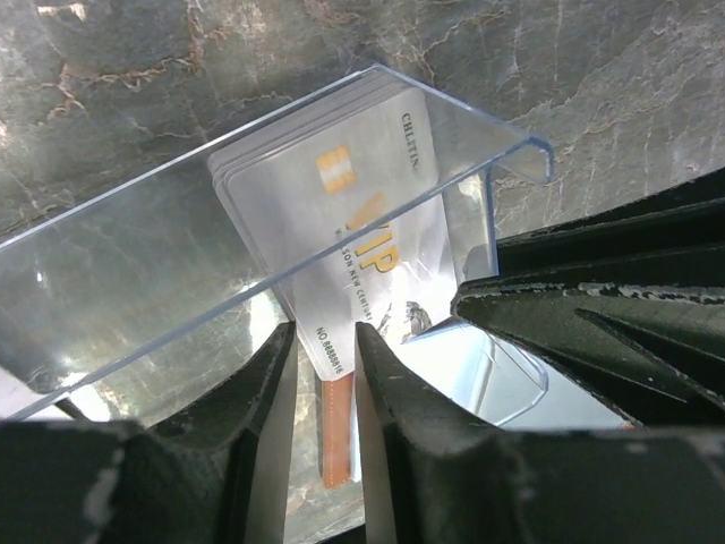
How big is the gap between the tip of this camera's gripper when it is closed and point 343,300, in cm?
1.2

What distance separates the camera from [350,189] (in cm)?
13.0

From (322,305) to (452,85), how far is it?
0.08 metres

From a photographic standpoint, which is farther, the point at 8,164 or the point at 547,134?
the point at 547,134

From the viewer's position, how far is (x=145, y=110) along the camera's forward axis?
0.387 feet

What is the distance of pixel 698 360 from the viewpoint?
123mm

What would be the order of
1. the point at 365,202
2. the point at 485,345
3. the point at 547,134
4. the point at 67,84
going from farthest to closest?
1. the point at 485,345
2. the point at 547,134
3. the point at 365,202
4. the point at 67,84

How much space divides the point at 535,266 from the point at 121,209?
0.12m

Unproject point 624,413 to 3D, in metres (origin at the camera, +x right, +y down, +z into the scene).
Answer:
(0.070, 0.038, 0.135)

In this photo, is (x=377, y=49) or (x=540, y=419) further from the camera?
(x=540, y=419)

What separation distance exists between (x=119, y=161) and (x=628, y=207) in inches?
5.21

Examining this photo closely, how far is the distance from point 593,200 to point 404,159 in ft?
0.38

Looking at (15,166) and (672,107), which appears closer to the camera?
(15,166)

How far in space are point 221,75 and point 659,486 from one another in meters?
0.12

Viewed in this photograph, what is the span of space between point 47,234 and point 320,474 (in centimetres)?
17.9

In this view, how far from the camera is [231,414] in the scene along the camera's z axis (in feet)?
0.26

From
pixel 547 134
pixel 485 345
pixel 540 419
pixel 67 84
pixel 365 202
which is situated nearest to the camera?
pixel 67 84

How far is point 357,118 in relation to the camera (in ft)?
0.40

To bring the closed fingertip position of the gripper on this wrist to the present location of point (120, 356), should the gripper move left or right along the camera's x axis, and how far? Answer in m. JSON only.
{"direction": "left", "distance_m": 0.068}

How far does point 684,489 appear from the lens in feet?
0.10

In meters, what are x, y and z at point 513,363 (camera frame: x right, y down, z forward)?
(0.073, 0.045, 0.244)

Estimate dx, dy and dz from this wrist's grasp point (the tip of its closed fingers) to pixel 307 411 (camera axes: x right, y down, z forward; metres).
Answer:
(-0.013, 0.042, 0.065)

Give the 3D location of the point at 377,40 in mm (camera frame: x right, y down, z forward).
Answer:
(4, -62, 133)

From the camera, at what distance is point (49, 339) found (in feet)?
0.47

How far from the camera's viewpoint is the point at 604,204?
0.21 m

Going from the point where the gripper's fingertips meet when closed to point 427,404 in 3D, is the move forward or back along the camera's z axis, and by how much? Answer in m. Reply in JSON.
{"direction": "back", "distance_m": 0.061}

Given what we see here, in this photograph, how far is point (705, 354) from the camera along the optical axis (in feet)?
0.40
